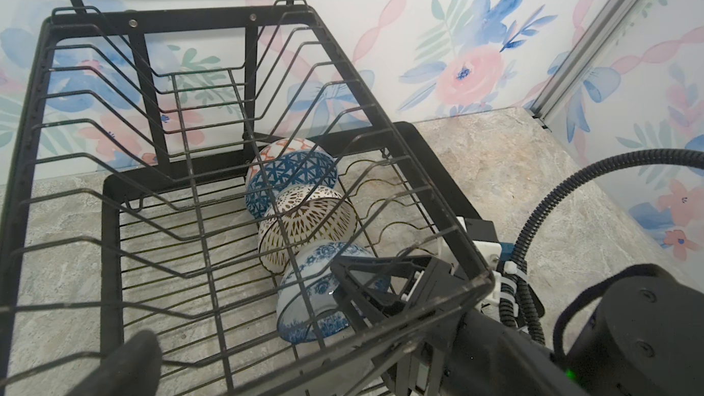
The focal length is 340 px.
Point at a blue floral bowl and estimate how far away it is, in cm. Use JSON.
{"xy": [301, 166], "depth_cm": 37.3}
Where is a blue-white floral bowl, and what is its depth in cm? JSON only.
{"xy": [315, 260], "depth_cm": 32.8}
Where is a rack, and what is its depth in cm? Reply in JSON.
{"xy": [128, 276], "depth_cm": 37.7}
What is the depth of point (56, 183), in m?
0.435
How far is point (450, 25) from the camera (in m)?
0.522
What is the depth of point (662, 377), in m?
0.125
